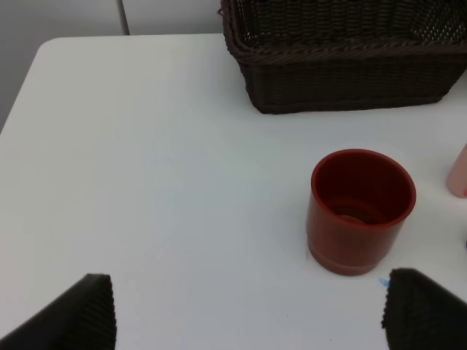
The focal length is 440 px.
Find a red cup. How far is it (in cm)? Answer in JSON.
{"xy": [362, 207], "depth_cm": 44.0}
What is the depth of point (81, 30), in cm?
70.2
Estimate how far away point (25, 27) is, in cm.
70.2
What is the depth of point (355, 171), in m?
0.413
